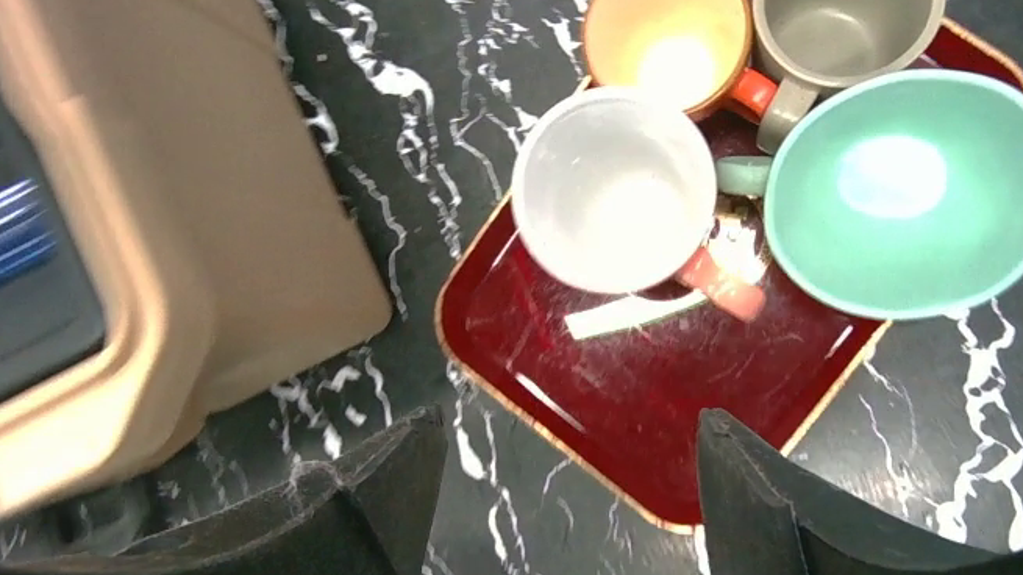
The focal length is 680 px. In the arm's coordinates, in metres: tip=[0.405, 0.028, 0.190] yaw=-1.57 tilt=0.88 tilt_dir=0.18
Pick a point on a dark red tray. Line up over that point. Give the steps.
Dark red tray: at (611, 391)
Going straight down, the gripper lands at: (656, 376)
Gap right in the picture ≈ -0.021 m
Gap up in the picture ≈ -0.007 m
Picture right, in the arm's axes = (cos(yaw), sin(yaw)) = (cos(-1.57), sin(-1.57)) = (0.001, -1.000)
Picture up, in the arm's axes = (-sin(yaw), cos(yaw)) = (1.000, 0.001)
Move = gap right · picture right + gap up · picture up = -0.021 · (0.001, -1.000) + (-0.007) · (1.000, 0.001) = (-0.007, 0.021) m
Target = tip + move = (0.405, 0.028) + (-0.007, 0.021) = (0.398, 0.049) m
Length of the move = √((-0.007)² + 0.021²) = 0.022 m
Lined up before moving (within 0.02 m)? 0.022 ≥ 0.02, so no
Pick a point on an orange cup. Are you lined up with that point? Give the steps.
Orange cup: at (666, 30)
Going straight down, the gripper lands at: (656, 376)
Gap right in the picture ≈ 0.010 m
Gap up in the picture ≈ 0.137 m
Picture right, in the arm's axes = (cos(yaw), sin(yaw)) = (cos(-1.57), sin(-1.57)) = (0.001, -1.000)
Picture up, in the arm's axes = (-sin(yaw), cos(yaw)) = (1.000, 0.001)
Move = gap right · picture right + gap up · picture up = 0.010 · (0.001, -1.000) + 0.137 · (1.000, 0.001) = (0.137, -0.010) m
Target = tip + move = (0.405, 0.028) + (0.137, -0.010) = (0.542, 0.018) m
Length of the move = √(0.137² + (-0.010)²) = 0.137 m
Lined up (within 0.02 m)? 0.137 ≥ 0.02, so no
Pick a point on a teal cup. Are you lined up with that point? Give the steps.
Teal cup: at (914, 188)
Going straight down, the gripper lands at: (656, 376)
Gap right in the picture ≈ 0.110 m
Gap up in the picture ≈ 0.081 m
Picture right, in the arm's axes = (cos(yaw), sin(yaw)) = (cos(-1.57), sin(-1.57)) = (0.001, -1.000)
Picture up, in the arm's axes = (-sin(yaw), cos(yaw)) = (1.000, 0.001)
Move = gap right · picture right + gap up · picture up = 0.110 · (0.001, -1.000) + 0.081 · (1.000, 0.001) = (0.081, -0.110) m
Target = tip + move = (0.405, 0.028) + (0.081, -0.110) = (0.486, -0.082) m
Length of the move = √(0.081² + (-0.110)²) = 0.137 m
Lined up (within 0.02 m)? 0.137 ≥ 0.02, so no
